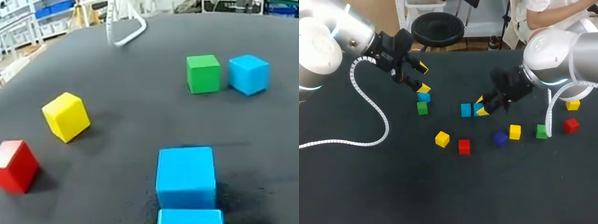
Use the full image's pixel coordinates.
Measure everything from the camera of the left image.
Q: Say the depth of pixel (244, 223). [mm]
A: Maybe 112 millimetres.
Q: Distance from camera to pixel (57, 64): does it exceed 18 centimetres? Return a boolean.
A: true
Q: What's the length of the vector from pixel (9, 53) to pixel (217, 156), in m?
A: It comes to 5.03 metres.
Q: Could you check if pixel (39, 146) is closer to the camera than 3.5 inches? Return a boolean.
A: false
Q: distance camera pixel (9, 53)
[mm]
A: Somewhere near 4016 millimetres.
